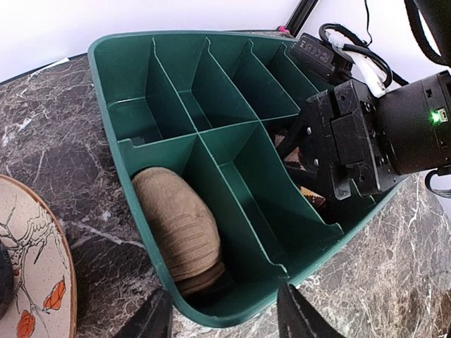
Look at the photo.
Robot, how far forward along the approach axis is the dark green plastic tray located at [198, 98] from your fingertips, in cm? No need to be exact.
roughly 22 cm

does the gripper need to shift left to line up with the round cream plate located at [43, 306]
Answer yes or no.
yes

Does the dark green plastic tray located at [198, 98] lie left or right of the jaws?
left

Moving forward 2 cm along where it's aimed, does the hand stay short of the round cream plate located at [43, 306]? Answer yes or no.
no

